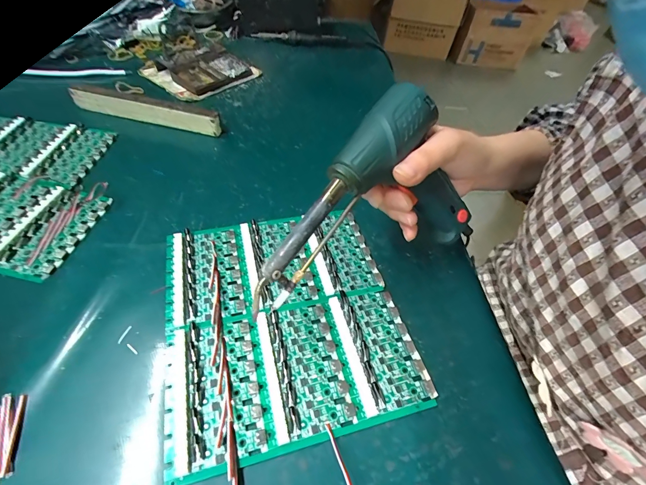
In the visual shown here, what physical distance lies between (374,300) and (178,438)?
179 millimetres

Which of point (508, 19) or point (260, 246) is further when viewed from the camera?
point (508, 19)

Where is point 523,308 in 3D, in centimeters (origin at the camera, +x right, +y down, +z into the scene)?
(15.7, 5.2, 25.6)

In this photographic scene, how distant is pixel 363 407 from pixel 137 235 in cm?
26.2

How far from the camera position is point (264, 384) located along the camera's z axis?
242mm

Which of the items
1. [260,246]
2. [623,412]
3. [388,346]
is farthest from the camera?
[260,246]

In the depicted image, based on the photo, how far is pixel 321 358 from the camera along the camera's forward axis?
25.7cm

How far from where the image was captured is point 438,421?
0.776ft

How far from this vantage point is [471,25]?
2.02 meters

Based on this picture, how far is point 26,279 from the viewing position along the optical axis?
280 millimetres

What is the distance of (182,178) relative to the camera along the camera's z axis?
38.0 cm

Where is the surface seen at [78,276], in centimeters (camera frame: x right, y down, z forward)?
(-21.5, 3.0, 28.8)

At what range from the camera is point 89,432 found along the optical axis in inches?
8.49

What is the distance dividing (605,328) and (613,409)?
4.4 centimetres

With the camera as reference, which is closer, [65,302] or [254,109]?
[65,302]

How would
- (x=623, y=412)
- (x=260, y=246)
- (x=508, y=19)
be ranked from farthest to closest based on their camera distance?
1. (x=508, y=19)
2. (x=260, y=246)
3. (x=623, y=412)

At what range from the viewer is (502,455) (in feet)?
0.74

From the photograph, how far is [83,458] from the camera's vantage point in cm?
20.7

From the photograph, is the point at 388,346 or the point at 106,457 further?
the point at 388,346

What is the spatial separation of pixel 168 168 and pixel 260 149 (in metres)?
0.12

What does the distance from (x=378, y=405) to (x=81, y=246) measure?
29.9 cm

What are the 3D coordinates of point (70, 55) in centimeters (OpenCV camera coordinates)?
(-40.5, -30.0, 52.5)

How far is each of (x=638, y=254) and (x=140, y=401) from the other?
0.31 metres
